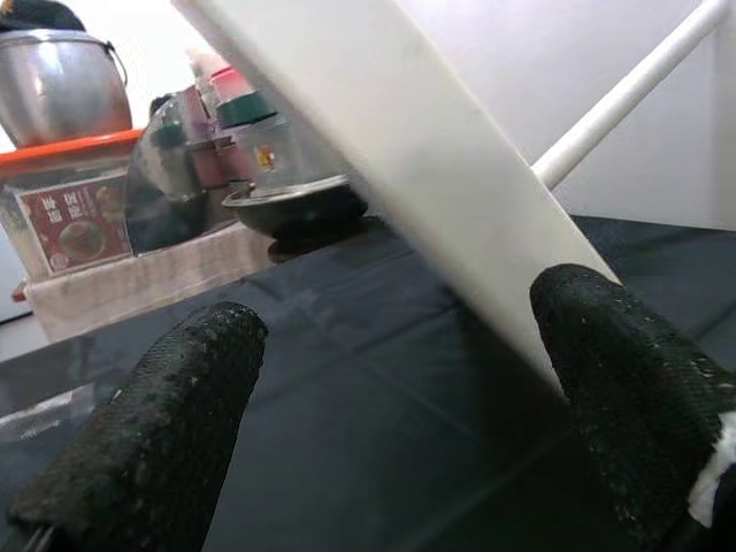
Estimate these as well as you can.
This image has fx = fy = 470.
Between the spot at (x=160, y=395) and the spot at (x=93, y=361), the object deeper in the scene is the spot at (x=93, y=361).
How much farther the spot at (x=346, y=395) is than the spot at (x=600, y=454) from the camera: 28.0 cm.
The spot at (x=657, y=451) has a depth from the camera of 6.4 cm.
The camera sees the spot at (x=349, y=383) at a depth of 37.4 cm.
